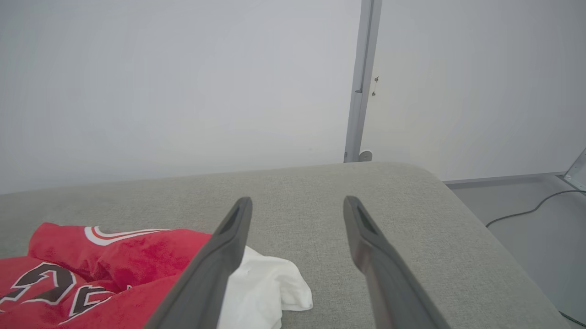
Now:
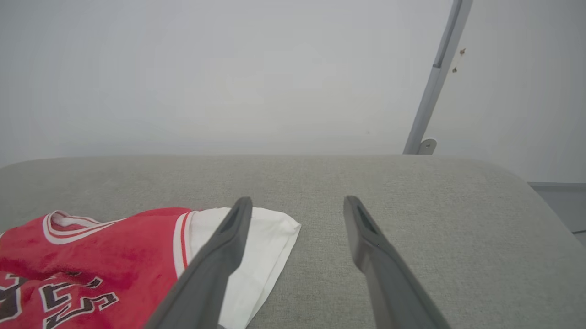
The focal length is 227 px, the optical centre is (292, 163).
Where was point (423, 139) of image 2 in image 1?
[360, 151]
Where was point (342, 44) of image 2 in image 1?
[278, 77]
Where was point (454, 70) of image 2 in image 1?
[373, 94]
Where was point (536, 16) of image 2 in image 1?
[427, 49]
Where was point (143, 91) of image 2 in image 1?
[103, 124]
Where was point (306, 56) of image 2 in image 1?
[250, 88]
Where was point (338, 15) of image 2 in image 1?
[272, 56]
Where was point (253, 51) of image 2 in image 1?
[204, 86]
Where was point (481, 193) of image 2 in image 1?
[392, 183]
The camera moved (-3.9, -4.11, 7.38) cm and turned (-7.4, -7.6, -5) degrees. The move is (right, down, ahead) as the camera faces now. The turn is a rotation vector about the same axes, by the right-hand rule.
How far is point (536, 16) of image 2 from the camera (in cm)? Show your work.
Same point in image 1: (427, 49)
Lens distortion: too large to triangulate
Depth by eye ≈ 44.3 cm
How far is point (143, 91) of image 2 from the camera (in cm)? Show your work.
Same point in image 1: (103, 124)
Lens distortion: small
Without the rotation = (103, 124) rotated by (7.4, 7.6, 5) degrees = (149, 84)
Disparity in y = 84 - 91 = -7 px, too small to triangulate
Depth by eye ≈ 49.4 cm
